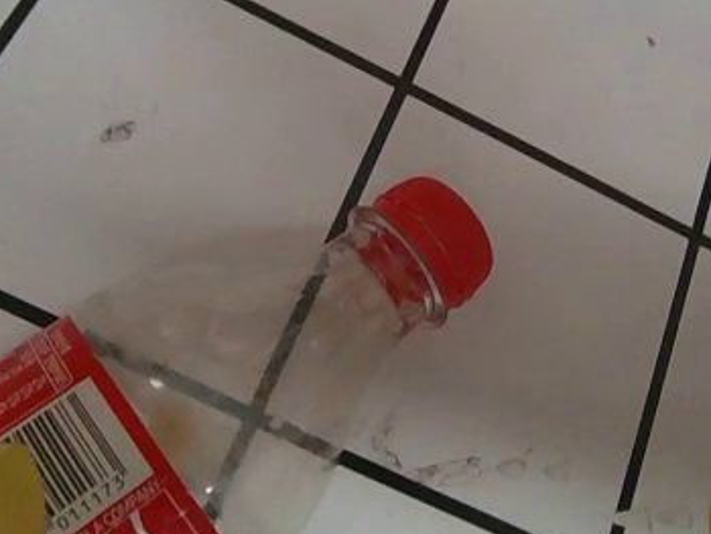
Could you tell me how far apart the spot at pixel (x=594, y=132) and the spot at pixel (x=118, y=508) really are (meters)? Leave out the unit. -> 0.173
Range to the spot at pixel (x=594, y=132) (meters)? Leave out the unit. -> 0.239
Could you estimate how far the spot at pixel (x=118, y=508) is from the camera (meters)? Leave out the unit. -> 0.130
